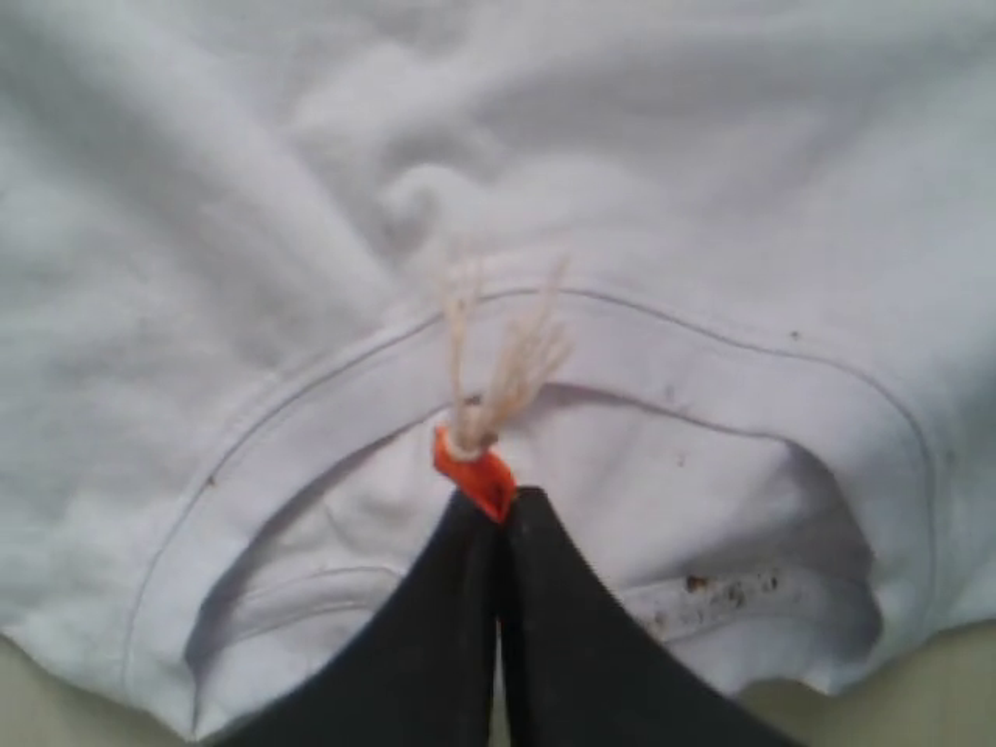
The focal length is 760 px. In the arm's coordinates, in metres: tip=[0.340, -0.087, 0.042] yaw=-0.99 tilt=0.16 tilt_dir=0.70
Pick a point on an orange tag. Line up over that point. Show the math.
Orange tag: at (486, 481)
Where the gripper would land: (506, 428)
Gap right in the picture ≈ -0.003 m
Gap up in the picture ≈ 0.010 m (measured in the arm's xy plane; from this camera angle, the point appears below the landing spot)
Picture right, in the arm's axes = (cos(yaw), sin(yaw)) = (cos(-0.99), sin(-0.99)) = (0.549, -0.836)
Picture up, in the arm's axes = (-sin(yaw), cos(yaw)) = (0.836, 0.549)
Move = gap right × picture right + gap up × picture up = -0.003 × (0.549, -0.836) + 0.010 × (0.836, 0.549) = (0.007, 0.008) m
Goal = tip + move = (0.340, -0.087) + (0.007, 0.008) = (0.347, -0.079) m
Length of the move = √(0.007² + 0.008²) = 0.011 m
Lined up to begin with (within 0.02 m)? 0.011 < 0.02, so yes
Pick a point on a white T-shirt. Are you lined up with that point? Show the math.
White T-shirt: at (240, 179)
Where the gripper would land: (506, 428)
Gap right in the picture ≈ -0.058 m
Gap up in the picture ≈ 0.055 m
Picture right, in the arm's axes = (cos(yaw), sin(yaw)) = (cos(-0.99), sin(-0.99)) = (0.549, -0.836)
Picture up, in the arm's axes = (-sin(yaw), cos(yaw)) = (0.836, 0.549)
Move = gap right × picture right + gap up × picture up = -0.058 × (0.549, -0.836) + 0.055 × (0.836, 0.549) = (0.014, 0.079) m
Goal = tip + move = (0.340, -0.087) + (0.014, 0.079) = (0.354, -0.008) m
Length of the move = √(0.014² + 0.079²) = 0.080 m
Lined up (within 0.02 m)? 0.080 ≥ 0.02, so no
